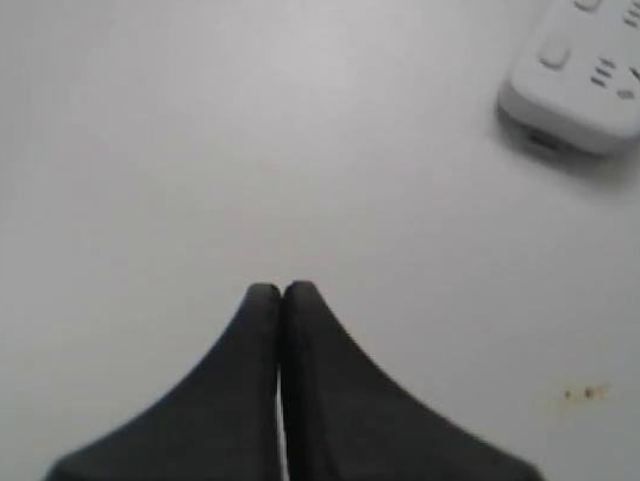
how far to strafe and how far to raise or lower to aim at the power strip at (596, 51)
That's 16.1 cm right and 3.3 cm up.
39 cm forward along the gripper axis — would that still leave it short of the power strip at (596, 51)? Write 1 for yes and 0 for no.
0
